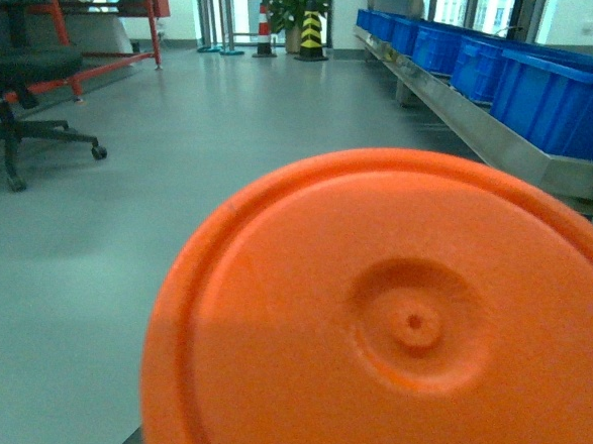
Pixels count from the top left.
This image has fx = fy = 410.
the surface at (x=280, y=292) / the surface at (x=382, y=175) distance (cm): 3
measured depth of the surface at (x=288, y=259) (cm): 8
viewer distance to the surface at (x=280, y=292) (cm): 8
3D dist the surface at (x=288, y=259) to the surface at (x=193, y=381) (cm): 3
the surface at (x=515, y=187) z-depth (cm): 9
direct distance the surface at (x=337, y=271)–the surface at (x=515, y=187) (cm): 4
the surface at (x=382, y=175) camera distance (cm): 9
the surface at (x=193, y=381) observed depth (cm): 7
